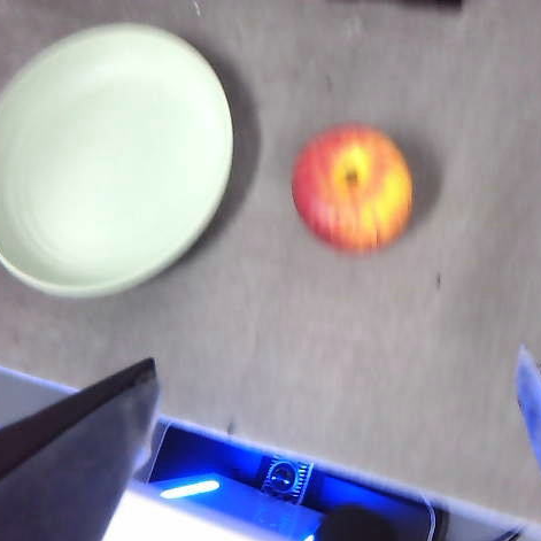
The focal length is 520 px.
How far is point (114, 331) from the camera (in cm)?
36.3
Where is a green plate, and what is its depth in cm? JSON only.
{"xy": [106, 155], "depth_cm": 39.0}
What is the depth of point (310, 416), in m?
0.328
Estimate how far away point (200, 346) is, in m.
0.350
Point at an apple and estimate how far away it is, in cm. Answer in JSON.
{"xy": [354, 187], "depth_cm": 28.8}
